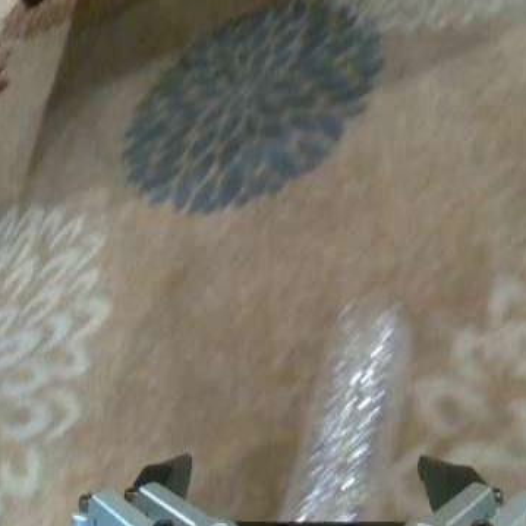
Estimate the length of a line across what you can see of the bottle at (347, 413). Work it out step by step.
Real span ≈ 7.0 cm
Opposite edges: (312, 404), (399, 426)
Span in the image = √((399 - 312)² + (426 - 404)²) = 90 px
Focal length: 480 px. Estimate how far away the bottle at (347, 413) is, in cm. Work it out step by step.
Depth = focal length · real span / span in the image = 480 · 7.0 / 90 = 37.3 cm
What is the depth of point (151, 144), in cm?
65.9
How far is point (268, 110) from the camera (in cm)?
61.1
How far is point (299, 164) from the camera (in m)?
0.540
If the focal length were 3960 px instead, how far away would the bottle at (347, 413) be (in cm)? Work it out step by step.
Depth = focal length · real span / span in the image = 3960 · 7.0 / 90 = 308.0 cm
